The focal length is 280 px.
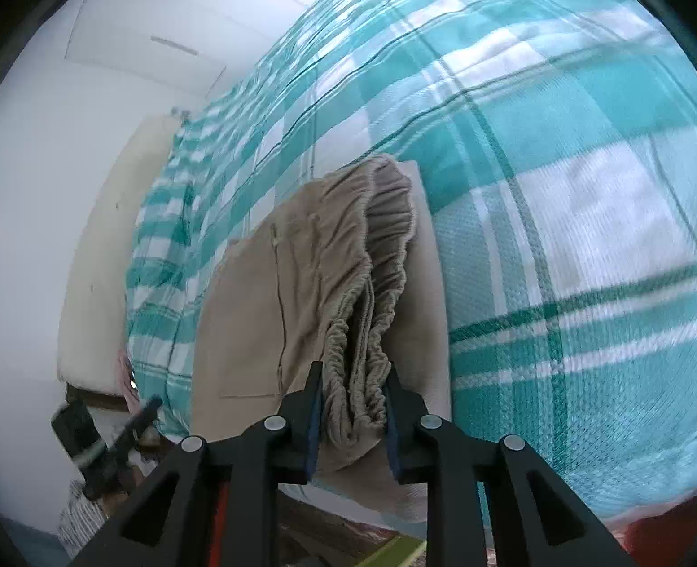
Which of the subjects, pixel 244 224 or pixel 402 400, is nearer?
pixel 402 400

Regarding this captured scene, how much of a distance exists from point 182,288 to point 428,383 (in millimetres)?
805

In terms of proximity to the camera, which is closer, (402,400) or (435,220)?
(402,400)

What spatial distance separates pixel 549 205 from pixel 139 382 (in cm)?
86.7

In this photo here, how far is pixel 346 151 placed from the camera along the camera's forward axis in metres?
0.258

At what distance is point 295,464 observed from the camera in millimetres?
63

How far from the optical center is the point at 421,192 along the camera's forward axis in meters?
0.164

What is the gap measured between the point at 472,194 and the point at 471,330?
78mm

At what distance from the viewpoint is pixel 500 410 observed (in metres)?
0.097

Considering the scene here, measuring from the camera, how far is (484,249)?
129 mm

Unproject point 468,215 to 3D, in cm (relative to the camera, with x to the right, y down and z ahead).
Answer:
(6.7, -3.9, 14.2)

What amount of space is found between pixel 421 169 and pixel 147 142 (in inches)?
71.20

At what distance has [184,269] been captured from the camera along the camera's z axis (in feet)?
2.471

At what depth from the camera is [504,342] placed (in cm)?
10.6

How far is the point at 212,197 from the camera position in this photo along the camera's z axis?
2.192 ft

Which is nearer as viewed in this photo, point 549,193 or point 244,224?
point 549,193

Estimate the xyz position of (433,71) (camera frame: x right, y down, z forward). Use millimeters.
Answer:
(79, -201, 195)

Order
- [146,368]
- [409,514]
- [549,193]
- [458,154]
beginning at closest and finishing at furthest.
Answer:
1. [409,514]
2. [549,193]
3. [458,154]
4. [146,368]

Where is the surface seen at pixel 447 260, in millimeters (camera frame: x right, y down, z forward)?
(54, -13, 145)

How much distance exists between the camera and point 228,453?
6.4cm

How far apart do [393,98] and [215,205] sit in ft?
1.778

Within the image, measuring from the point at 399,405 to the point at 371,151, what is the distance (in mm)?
216

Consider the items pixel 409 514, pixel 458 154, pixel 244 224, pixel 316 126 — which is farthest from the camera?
pixel 244 224
